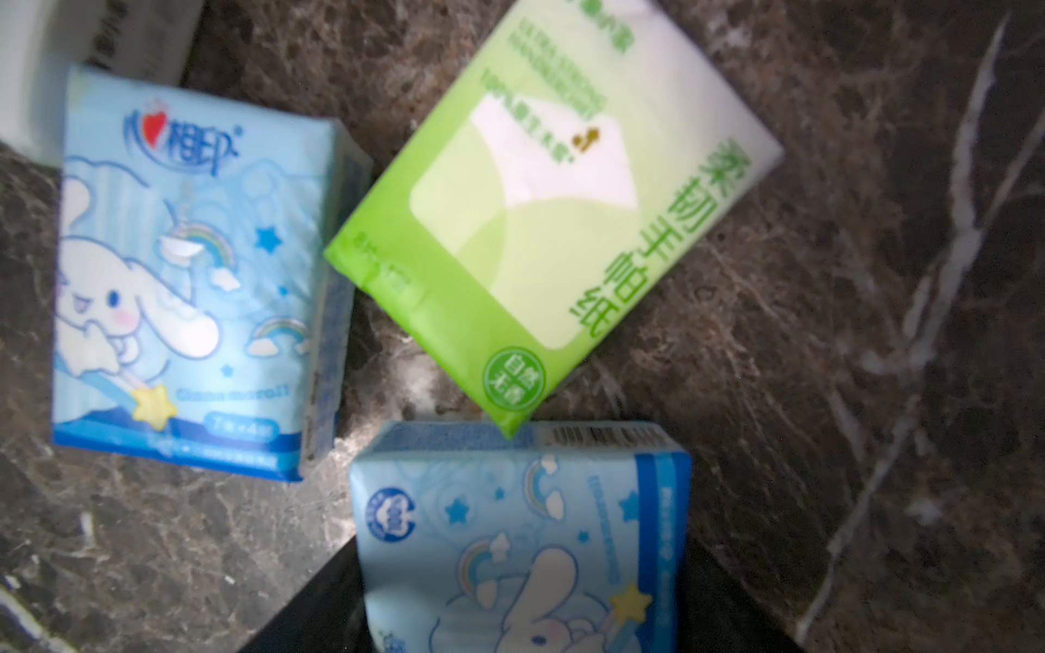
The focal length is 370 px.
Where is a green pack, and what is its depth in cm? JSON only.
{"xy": [589, 146], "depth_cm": 6.4}
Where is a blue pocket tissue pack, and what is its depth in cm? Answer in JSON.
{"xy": [212, 191], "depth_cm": 7.1}
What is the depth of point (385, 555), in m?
0.077
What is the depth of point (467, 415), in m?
0.102
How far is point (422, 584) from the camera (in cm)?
7.7
